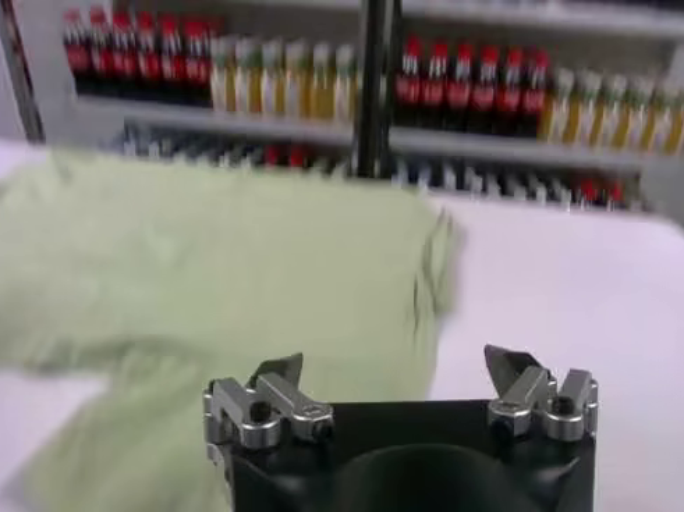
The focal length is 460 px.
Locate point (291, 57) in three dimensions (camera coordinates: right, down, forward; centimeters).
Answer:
(-13.7, -55.3, 131.0)

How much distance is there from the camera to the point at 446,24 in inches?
49.35

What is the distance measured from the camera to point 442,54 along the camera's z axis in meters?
1.217

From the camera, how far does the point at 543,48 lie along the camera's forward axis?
1241 mm

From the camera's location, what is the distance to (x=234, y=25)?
1.373m

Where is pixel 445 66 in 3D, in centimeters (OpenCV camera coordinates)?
(27.8, -50.9, 122.0)

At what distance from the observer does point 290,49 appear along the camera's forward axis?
132.0 cm

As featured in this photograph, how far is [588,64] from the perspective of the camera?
1244 mm

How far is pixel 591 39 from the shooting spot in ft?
3.986

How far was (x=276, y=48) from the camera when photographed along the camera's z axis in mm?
1326

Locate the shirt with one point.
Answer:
(187, 263)
